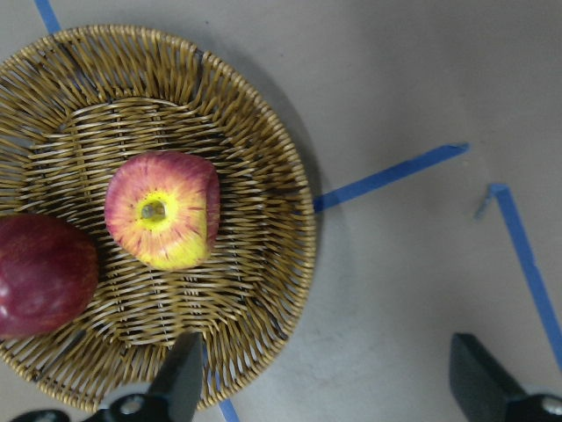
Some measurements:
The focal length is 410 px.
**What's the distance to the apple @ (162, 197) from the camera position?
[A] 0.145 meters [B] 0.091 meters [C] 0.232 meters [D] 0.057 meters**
[C]

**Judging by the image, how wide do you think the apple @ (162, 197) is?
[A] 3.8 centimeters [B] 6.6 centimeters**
[B]

